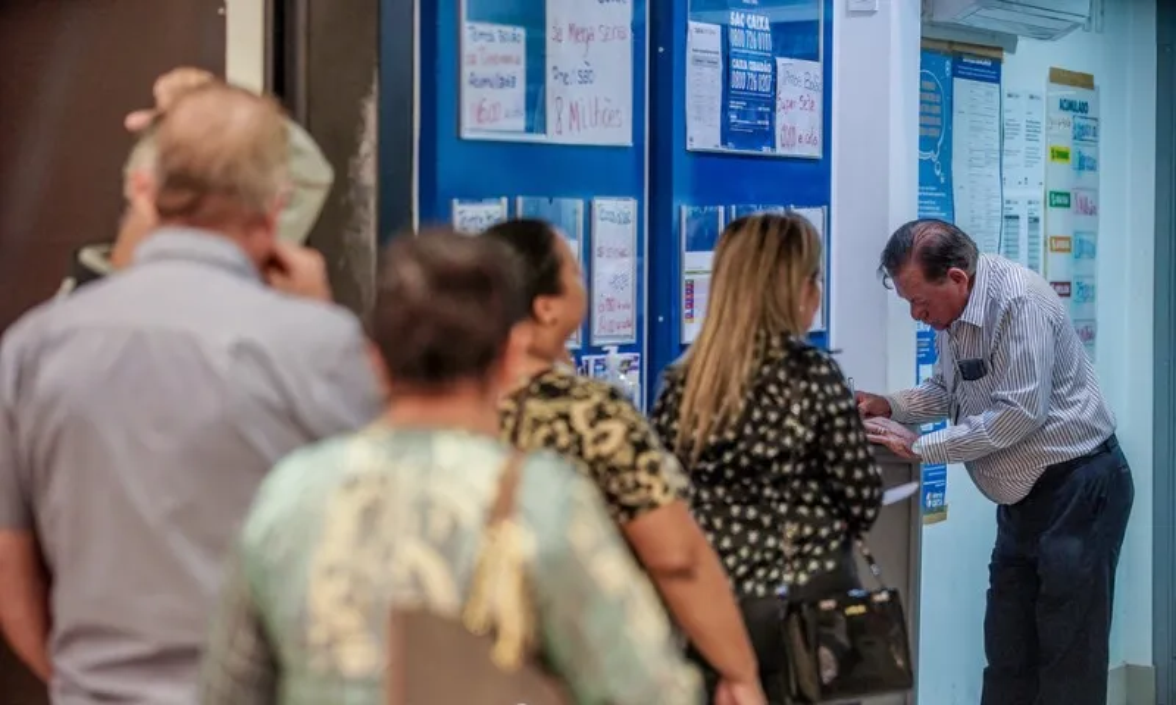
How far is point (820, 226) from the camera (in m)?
11.25
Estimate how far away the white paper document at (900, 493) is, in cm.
894.5
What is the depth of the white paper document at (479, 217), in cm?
869.5
